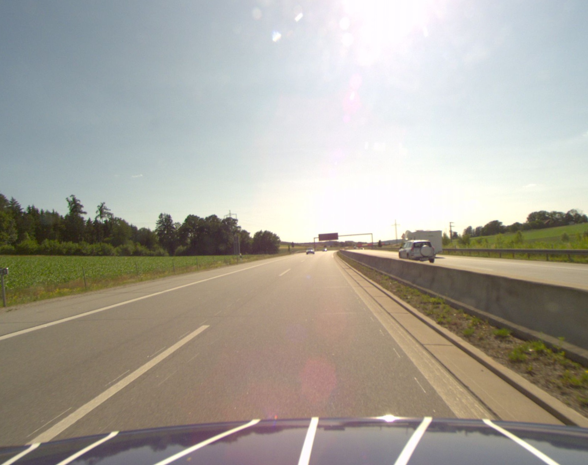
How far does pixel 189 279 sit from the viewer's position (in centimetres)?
1932

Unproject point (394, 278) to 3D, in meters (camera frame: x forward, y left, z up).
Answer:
(13.50, -4.18, -1.90)

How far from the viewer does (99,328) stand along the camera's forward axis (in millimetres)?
7604

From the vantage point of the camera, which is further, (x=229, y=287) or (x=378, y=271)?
(x=378, y=271)

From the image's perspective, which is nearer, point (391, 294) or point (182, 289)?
point (391, 294)

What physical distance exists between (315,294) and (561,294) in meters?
7.14

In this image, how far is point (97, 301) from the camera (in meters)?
12.1

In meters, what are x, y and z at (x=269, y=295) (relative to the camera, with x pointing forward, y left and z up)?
(11.88, 0.83, -2.23)

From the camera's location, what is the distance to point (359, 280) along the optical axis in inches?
624

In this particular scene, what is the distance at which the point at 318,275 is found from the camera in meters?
18.8

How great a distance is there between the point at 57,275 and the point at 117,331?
126ft

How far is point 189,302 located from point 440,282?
7.57m

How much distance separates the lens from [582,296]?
26.7 ft

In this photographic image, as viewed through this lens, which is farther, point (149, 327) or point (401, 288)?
point (401, 288)

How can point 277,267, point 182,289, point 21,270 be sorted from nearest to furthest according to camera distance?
point 182,289 → point 277,267 → point 21,270

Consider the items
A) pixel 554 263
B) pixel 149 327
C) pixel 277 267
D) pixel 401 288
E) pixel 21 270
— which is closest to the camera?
pixel 149 327

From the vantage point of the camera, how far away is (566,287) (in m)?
9.65

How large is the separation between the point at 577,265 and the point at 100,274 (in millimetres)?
46022

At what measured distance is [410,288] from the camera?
1065cm

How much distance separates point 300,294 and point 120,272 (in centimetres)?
4061

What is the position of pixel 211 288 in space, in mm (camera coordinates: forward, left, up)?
(14408, 3476, -2406)

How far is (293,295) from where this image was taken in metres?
11.6

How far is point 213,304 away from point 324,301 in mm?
3373
